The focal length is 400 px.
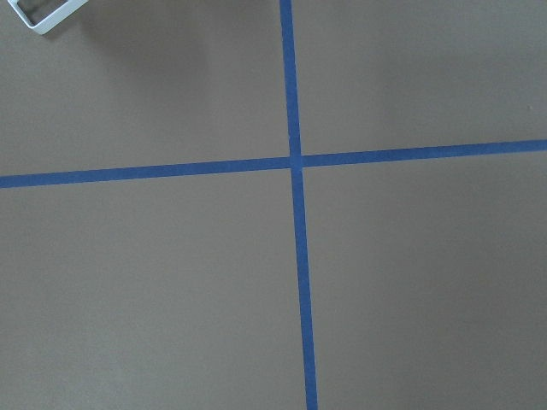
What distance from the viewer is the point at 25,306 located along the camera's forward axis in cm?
34.5

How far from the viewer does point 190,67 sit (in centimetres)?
33.5

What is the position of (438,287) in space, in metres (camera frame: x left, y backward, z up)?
(-0.146, -0.353, -0.071)

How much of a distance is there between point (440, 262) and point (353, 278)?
0.258ft

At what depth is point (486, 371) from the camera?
36.0 centimetres

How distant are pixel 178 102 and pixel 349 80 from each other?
14.7 cm

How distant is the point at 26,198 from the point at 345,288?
0.287 metres

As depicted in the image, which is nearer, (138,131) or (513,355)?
(138,131)

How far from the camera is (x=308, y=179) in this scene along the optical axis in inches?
13.54

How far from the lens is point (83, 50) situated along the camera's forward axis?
0.332 m

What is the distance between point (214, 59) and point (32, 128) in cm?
16.5

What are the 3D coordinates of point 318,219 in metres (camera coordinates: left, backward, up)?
(-0.039, -0.347, -0.010)

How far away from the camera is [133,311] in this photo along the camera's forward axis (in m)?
0.348

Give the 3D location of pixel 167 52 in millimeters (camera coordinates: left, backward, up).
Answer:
(90, -334, 130)

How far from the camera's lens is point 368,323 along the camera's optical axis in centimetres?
35.4

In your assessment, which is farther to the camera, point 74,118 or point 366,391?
point 366,391

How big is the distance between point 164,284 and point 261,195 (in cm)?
11.5

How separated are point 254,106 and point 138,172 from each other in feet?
0.373

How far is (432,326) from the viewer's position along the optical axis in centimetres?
35.6

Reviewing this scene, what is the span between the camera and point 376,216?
34.8 centimetres

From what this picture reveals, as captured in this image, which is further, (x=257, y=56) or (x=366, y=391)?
(x=366, y=391)
